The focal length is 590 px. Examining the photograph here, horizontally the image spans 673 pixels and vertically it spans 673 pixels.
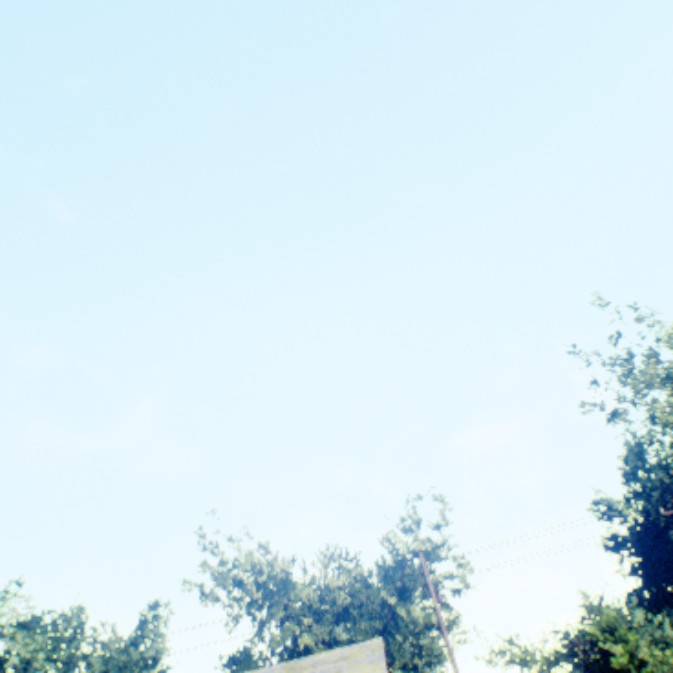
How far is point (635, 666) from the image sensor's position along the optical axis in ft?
190

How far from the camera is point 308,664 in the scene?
501 inches

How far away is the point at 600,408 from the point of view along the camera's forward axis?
43138 mm

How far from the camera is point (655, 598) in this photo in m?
73.1

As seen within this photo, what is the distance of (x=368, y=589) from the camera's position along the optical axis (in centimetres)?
3885

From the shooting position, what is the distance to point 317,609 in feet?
119

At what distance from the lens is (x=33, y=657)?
69.5m

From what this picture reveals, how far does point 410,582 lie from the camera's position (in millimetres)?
40855

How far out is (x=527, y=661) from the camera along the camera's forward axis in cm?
7452
